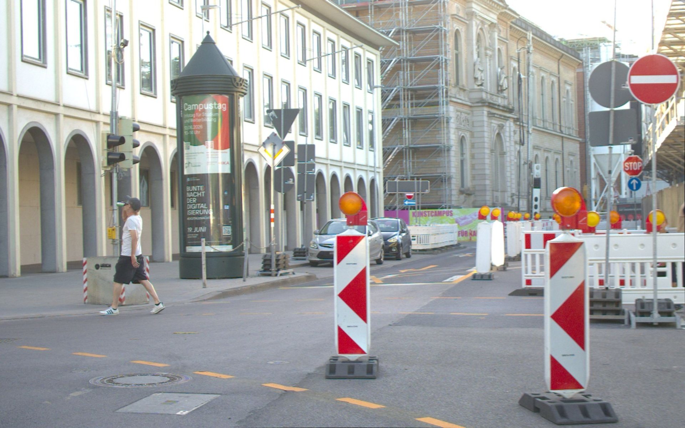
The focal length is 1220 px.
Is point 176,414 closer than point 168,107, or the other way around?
point 176,414

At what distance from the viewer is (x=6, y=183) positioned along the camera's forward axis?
28.8 meters

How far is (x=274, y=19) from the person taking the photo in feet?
169

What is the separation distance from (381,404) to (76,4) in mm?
25259

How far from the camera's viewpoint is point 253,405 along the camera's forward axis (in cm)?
906

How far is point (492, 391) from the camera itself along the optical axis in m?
9.34

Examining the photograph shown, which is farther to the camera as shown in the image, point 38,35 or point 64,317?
point 38,35

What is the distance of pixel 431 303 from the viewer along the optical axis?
60.6 ft

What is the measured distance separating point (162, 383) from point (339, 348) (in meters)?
2.69

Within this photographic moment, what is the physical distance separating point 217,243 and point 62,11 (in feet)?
28.7

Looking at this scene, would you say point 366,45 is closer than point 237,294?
No

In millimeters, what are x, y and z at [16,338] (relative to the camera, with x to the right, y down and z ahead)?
(-3662, 1446, 13824)

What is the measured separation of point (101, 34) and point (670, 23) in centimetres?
1588

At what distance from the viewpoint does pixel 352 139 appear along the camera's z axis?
204 feet

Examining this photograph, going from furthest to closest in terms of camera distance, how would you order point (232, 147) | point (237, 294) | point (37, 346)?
1. point (232, 147)
2. point (237, 294)
3. point (37, 346)

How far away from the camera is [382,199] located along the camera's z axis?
228 ft

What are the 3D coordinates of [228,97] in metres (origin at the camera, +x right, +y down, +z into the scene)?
(-2.44, -2.43, 26.67)

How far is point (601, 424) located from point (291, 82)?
45.0 meters

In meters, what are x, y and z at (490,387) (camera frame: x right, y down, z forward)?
(1.19, 1.40, 9.73)

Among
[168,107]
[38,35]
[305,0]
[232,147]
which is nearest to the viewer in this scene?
[232,147]

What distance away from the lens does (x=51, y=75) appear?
30569 mm

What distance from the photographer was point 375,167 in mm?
66231

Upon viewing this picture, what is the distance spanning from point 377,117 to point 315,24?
11686mm
